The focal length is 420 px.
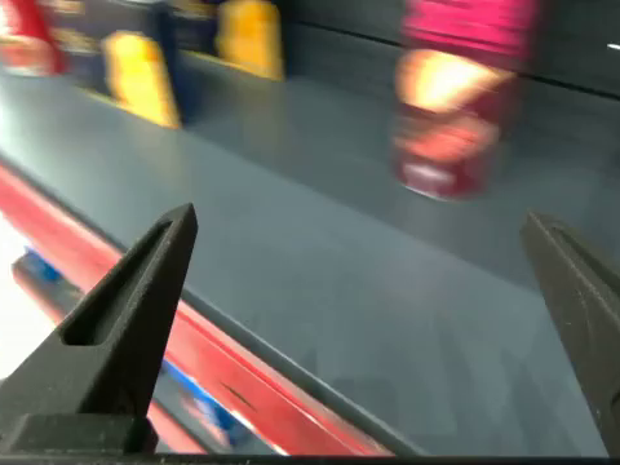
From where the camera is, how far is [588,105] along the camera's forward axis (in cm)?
34.5

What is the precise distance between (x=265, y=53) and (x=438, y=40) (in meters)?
0.25

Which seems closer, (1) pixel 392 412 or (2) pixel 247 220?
(1) pixel 392 412

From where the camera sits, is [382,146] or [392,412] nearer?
[392,412]

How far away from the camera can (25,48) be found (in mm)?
471

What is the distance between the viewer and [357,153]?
372 millimetres

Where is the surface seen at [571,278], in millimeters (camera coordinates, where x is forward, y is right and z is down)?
(93, 60, 10)

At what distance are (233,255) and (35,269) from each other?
0.71 m

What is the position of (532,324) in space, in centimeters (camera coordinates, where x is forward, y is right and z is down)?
(24.9, 13.5, 5.6)

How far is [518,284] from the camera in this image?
27.1cm

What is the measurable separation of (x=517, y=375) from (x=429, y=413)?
0.06 metres

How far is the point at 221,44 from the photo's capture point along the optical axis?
0.49 m

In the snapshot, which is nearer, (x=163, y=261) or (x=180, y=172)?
(x=163, y=261)

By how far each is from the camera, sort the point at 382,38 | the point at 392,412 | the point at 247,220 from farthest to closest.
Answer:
1. the point at 382,38
2. the point at 247,220
3. the point at 392,412

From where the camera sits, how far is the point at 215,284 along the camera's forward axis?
27.4 cm

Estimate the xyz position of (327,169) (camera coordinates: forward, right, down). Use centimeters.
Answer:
(35.4, 1.5, -5.3)

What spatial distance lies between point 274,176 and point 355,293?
13.3 cm

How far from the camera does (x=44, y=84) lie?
0.48m

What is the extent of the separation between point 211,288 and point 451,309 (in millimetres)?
152

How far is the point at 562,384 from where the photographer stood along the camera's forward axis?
0.725ft

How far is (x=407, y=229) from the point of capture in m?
0.31

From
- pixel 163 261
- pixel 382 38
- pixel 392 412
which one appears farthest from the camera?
pixel 382 38

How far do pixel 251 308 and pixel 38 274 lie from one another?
28.57 inches
